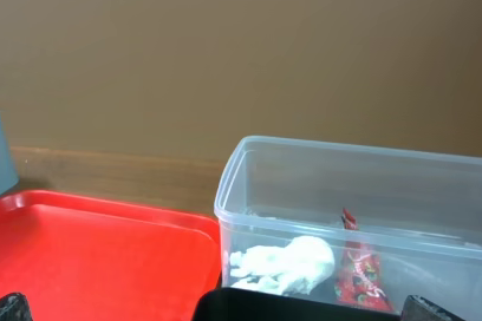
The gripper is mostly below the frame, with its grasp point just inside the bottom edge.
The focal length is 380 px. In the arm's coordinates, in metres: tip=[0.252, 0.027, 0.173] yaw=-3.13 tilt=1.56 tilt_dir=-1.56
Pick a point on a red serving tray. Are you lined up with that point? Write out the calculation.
Red serving tray: at (112, 263)
Going straight down, the gripper lands: below the picture
Offset right in the picture ≈ -0.102 m
Offset up in the picture ≈ 0.243 m
Picture right, in the arm's axes = (cos(yaw), sin(yaw)) = (cos(-3.13), sin(-3.13)) = (-1.000, -0.012)
Picture up, in the arm's axes = (-sin(yaw), cos(yaw)) = (0.012, -1.000)
Move = offset right × picture right + offset up × picture up = -0.102 × (-1.000, -0.012) + 0.243 × (0.012, -1.000) = (0.105, -0.242) m
Goal = tip + move = (0.252, 0.027) + (0.105, -0.242) = (0.357, -0.215) m
Distance to move = √(0.105² + (-0.242)²) = 0.264 m
Lined up (within 0.02 m)? 0.264 ≥ 0.02, so no
